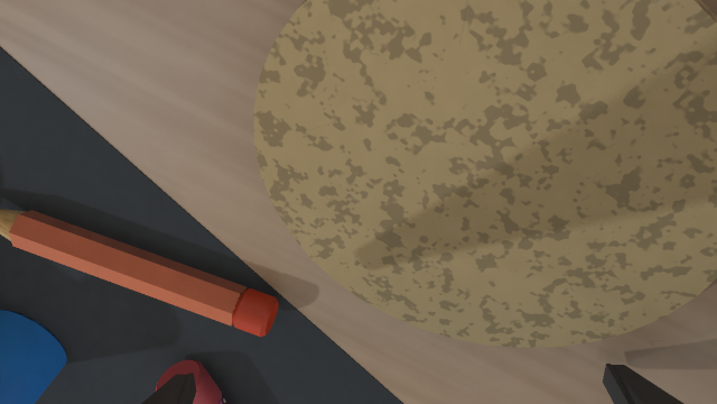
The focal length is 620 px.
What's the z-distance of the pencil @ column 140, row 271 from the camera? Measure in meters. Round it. around 0.16 metres
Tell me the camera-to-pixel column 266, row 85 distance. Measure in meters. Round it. around 0.12 metres
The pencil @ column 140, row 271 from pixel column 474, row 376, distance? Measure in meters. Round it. around 0.09 metres
